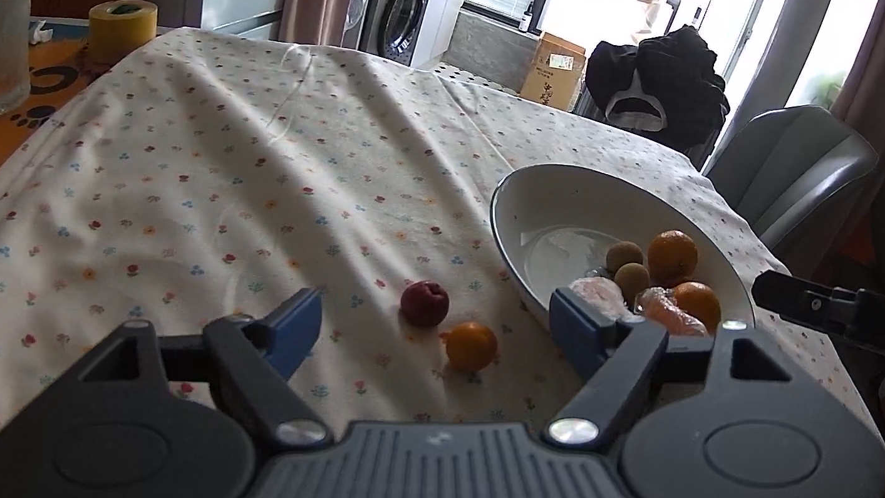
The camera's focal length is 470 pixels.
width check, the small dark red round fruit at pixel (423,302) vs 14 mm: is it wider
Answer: Yes.
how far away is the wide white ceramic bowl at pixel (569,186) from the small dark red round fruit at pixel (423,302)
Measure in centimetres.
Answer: I get 17.4 cm.
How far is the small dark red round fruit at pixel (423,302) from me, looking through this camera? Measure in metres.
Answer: Maybe 0.233 m.
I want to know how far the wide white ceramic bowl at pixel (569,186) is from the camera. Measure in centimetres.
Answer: Approximately 35.4 cm.
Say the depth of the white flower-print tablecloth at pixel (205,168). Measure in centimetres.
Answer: It's about 29.4 cm away.
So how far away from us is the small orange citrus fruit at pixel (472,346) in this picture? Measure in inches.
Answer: Its depth is about 8.6 in.
